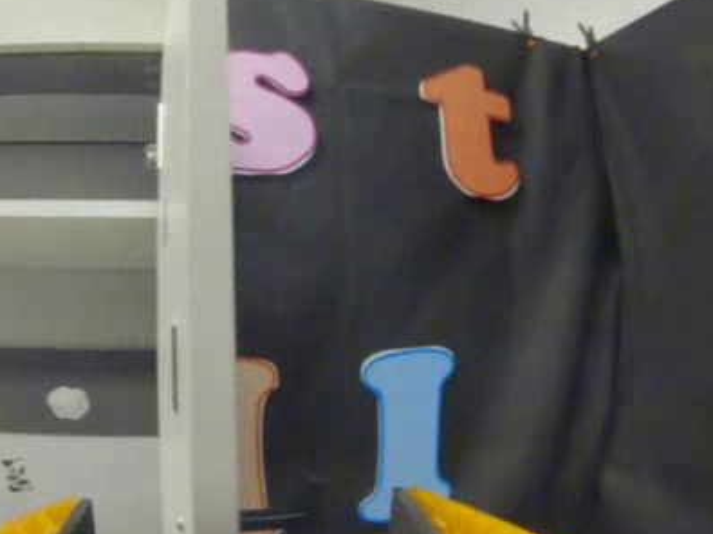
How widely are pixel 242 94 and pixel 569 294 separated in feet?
1.921

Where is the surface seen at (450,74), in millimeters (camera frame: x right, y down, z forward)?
(173, -367, 933)

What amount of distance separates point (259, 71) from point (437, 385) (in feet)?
1.915

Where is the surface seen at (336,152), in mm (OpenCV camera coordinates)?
(-26, -191, 834)

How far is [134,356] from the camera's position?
2.237 ft

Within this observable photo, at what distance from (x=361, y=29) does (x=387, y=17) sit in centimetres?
7.4

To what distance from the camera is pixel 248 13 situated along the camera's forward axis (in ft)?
2.870

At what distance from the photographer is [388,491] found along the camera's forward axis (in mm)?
724

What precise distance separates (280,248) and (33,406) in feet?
1.327

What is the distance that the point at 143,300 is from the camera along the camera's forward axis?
0.699m

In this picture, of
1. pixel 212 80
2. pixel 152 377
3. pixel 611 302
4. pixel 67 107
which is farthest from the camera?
pixel 611 302

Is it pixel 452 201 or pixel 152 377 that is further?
pixel 452 201

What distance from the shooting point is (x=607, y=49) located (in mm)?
962

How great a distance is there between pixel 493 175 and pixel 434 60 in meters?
0.265

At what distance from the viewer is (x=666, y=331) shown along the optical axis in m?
0.761

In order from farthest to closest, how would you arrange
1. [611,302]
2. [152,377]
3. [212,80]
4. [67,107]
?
1. [611,302]
2. [152,377]
3. [67,107]
4. [212,80]

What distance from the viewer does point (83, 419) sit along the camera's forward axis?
2.101ft

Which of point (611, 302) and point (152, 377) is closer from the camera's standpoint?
point (152, 377)

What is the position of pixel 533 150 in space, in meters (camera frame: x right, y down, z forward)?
(0.299, -0.213, 0.910)

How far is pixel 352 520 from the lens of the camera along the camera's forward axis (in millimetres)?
714

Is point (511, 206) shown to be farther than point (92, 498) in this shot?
Yes

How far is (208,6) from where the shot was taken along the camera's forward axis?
201 mm

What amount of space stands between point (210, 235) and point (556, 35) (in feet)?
4.295
